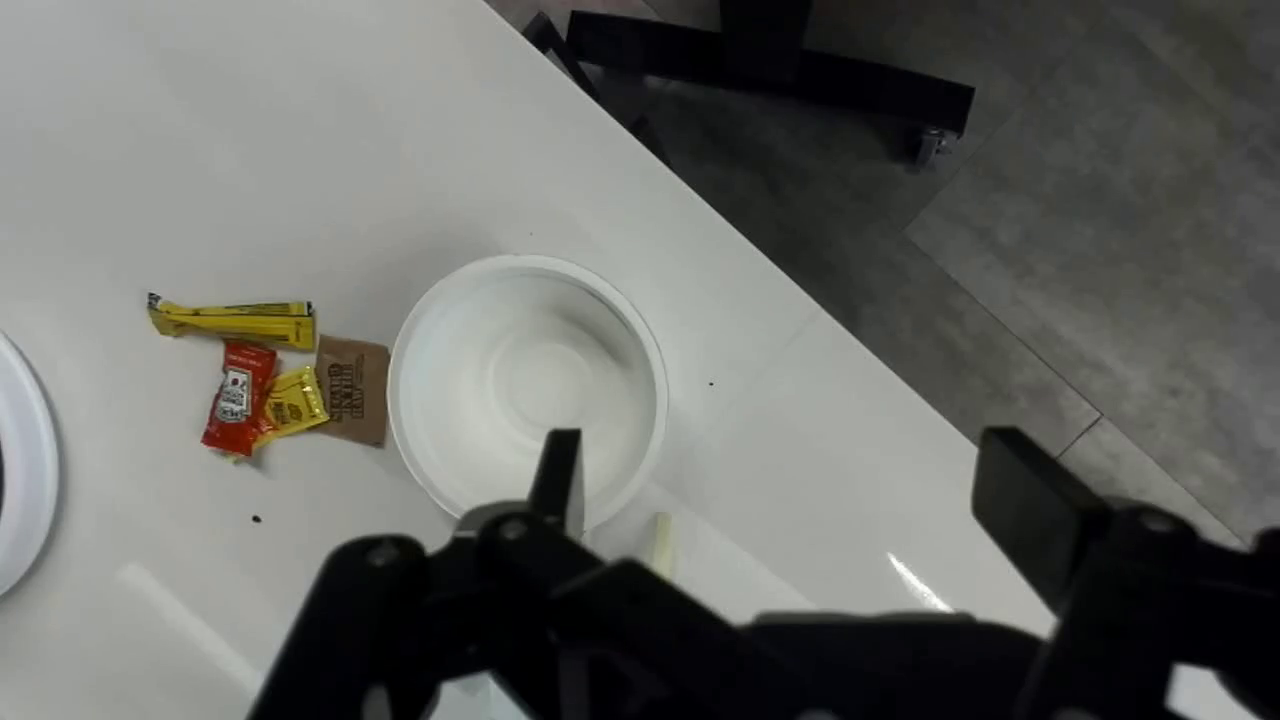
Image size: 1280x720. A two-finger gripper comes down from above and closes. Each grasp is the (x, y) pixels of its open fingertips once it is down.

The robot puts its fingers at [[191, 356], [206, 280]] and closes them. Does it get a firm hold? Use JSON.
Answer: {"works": true}

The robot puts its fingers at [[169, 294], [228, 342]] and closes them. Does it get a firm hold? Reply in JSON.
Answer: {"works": false, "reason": "slips"}

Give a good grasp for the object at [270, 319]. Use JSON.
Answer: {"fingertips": [[212, 296], [218, 349]]}

